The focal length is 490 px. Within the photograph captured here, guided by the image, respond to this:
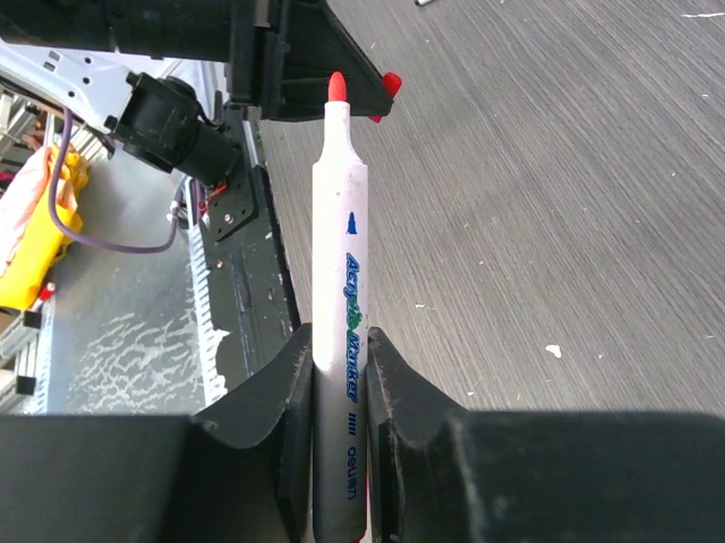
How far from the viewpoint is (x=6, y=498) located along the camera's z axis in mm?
30

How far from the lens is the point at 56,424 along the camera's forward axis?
0.03 meters

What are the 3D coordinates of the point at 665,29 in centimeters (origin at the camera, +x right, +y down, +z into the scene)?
(20.6, -16.5, 33.8)

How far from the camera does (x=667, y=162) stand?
31.1 cm

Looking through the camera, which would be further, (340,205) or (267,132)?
(267,132)

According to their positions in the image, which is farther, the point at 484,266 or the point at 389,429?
the point at 484,266

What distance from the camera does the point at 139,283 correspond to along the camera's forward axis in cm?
63.6

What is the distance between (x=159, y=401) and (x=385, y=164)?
0.35 metres

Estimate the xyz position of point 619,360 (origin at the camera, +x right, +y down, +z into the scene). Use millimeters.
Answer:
(152, 53, 292)

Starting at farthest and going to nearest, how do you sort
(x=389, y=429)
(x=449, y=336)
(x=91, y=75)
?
1. (x=91, y=75)
2. (x=449, y=336)
3. (x=389, y=429)

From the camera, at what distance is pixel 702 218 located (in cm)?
28.9

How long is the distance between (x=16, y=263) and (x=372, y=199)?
0.65 m

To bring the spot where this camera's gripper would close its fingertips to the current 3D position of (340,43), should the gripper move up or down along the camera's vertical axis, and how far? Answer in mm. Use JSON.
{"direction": "up", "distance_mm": 144}

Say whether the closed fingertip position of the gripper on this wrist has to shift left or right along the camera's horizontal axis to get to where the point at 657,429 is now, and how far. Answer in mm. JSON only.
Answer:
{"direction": "right", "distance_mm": 28}

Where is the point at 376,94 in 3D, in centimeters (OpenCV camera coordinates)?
(0.8, -10.8, 29.9)

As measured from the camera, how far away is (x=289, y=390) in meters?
0.09

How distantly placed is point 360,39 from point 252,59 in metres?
0.33

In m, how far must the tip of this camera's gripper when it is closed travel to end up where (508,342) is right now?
0.21

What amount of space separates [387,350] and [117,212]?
0.75 m

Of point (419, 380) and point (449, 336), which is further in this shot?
point (449, 336)

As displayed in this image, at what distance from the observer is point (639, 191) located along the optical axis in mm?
315

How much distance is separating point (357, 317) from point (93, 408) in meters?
0.63

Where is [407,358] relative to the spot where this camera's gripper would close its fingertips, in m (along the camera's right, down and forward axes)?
(0.041, 0.046, 0.226)

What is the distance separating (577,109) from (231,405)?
0.35 m

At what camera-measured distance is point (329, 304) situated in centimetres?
10.8

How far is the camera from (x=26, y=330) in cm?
77.2

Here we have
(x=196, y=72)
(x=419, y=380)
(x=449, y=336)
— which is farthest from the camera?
(x=196, y=72)
